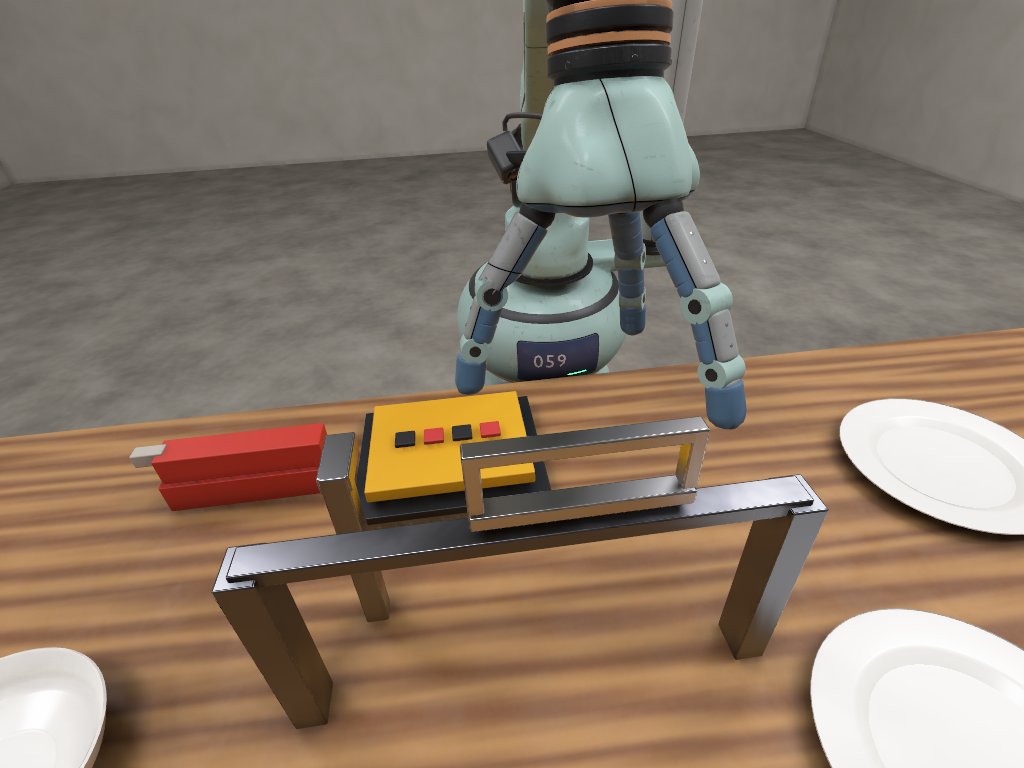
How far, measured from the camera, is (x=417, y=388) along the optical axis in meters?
2.389

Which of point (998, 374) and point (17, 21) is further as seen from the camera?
point (17, 21)

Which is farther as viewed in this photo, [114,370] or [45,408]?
[114,370]

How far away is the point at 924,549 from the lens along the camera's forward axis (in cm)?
63.9

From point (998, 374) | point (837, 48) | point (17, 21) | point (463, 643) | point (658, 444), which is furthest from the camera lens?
point (837, 48)

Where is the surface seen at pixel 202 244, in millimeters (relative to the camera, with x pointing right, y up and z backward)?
(-2252, 1015, -3934)

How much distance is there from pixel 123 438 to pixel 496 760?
755 millimetres

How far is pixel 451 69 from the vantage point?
5480mm

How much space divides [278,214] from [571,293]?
4.211m

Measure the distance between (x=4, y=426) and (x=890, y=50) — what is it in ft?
23.143

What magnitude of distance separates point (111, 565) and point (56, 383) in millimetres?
2492

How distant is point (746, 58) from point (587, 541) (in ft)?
22.684

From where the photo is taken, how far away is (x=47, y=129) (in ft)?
17.463

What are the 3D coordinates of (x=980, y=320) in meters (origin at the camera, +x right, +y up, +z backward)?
(2.321, 0.315, -2.678)

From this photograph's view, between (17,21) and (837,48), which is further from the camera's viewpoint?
(837,48)

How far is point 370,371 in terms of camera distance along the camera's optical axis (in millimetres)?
2512

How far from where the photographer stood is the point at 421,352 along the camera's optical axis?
2.629 m

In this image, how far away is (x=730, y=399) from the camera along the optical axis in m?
0.259

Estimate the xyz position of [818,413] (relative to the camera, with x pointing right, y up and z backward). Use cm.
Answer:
(48.0, -4.6, -84.6)

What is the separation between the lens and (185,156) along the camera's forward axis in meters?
5.617

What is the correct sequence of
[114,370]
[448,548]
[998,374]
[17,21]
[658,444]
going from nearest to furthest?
[658,444] < [448,548] < [998,374] < [114,370] < [17,21]

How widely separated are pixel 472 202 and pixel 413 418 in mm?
4013

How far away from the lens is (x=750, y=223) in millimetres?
3868
